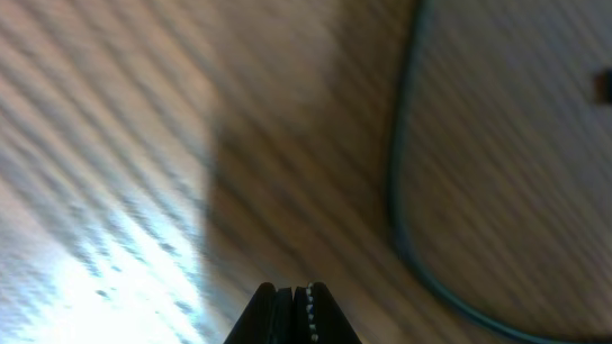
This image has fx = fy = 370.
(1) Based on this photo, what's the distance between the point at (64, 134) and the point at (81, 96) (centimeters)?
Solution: 1.2
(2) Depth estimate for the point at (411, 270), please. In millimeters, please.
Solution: 123
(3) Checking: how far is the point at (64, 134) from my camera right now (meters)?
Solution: 0.103
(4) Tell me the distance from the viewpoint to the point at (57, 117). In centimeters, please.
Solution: 10.2
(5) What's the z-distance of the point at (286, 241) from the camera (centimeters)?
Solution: 11.5
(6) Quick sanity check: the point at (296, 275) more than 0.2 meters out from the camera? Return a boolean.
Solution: False
